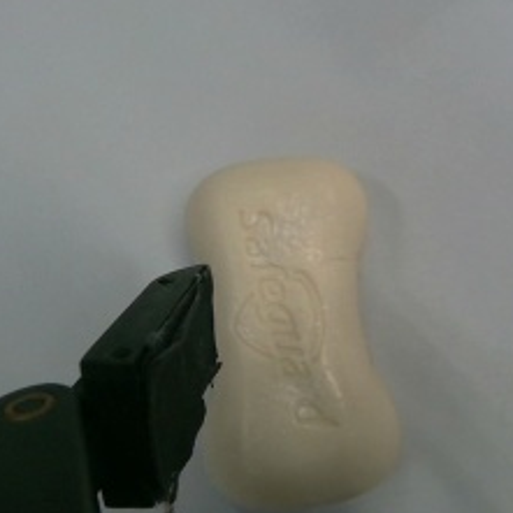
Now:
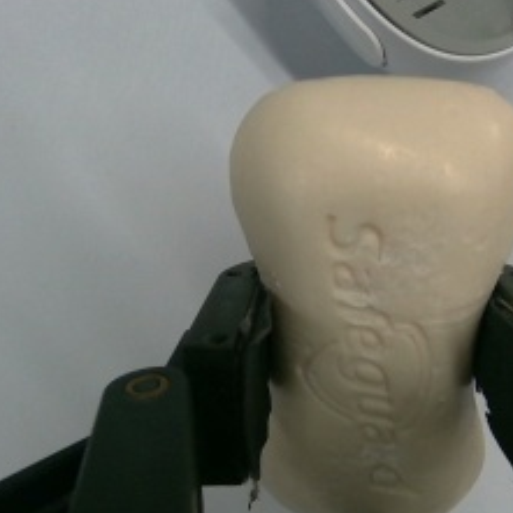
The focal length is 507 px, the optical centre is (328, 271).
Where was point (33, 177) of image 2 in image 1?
[111, 16]
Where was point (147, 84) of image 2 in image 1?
out of view
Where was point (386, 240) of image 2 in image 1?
moved
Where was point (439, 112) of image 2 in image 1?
moved
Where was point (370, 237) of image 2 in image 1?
moved
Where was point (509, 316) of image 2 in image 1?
on the gripper
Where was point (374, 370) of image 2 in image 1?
moved
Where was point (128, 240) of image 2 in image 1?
[218, 74]
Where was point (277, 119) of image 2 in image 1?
moved
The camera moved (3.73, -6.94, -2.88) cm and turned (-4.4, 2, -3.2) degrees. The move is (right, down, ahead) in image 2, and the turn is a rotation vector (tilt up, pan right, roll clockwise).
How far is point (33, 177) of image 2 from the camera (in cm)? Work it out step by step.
In image 1: (111, 16)
Lens distortion: small
Corrected for the turn = (111, 16) rotated by (4.4, -2, 3.2) degrees = (96, -53)
Disparity in y = -53 - 177 = -230 px
Pixels from centre = -53 - 271 = -324 px
Depth = (focal length × move down - pixels from centre × move ahead) / disparity = (507 × (-6.94) - (-324) × (-2.88)) / (-230) = (-3518.58 - 933.12) / (-230) = -4451.7 / (-230) = 19.4 cm
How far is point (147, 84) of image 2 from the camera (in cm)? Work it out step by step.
In image 1: out of view, so can't triangulate
Depth by eye ≈ 19.8 cm
